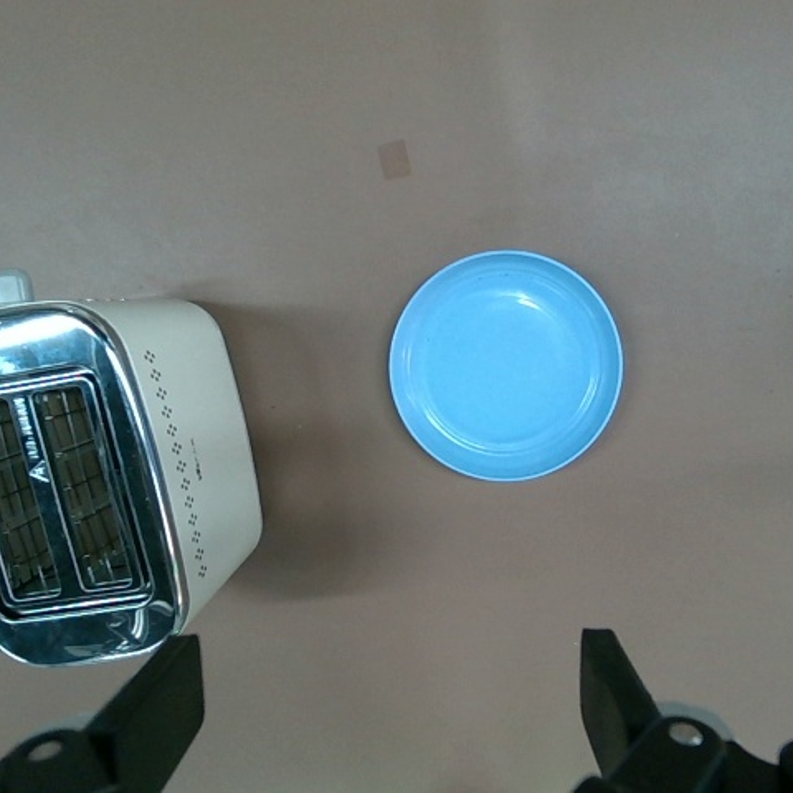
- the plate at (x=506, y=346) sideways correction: 7.0 cm to the right
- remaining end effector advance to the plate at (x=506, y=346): 40.2 cm
